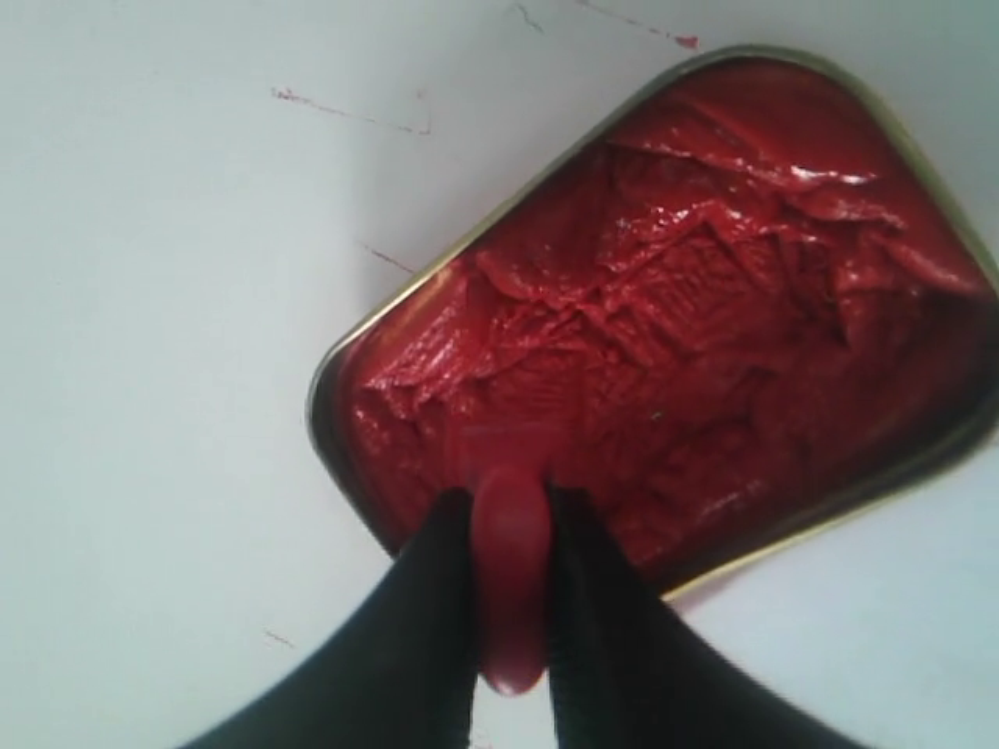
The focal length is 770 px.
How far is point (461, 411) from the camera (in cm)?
17.0
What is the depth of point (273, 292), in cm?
20.1
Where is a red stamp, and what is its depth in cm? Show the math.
Position in the image: (511, 599)
Endpoints: (511, 464), (511, 695)
Span in pixels = 695 - 464 = 231 px
Actual span: about 3.1 cm
Distance = focal length * actual span / span in pixels = 770 * 3.1 / 231 = 10.3 cm
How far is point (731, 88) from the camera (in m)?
0.131
